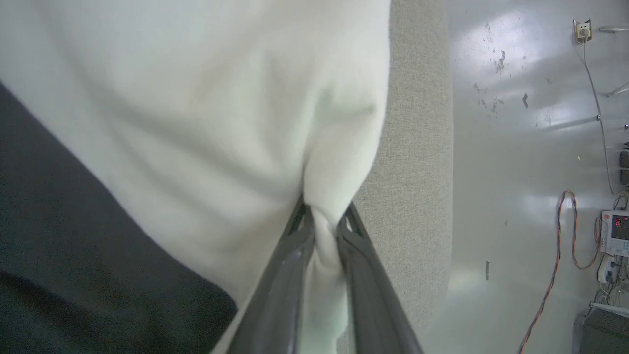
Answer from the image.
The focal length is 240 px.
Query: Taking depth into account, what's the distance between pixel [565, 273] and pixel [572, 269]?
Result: 9.9 cm
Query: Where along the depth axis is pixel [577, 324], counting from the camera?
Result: 139.1 cm
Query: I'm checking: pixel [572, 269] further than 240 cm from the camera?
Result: no
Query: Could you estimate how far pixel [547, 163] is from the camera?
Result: 116.8 cm
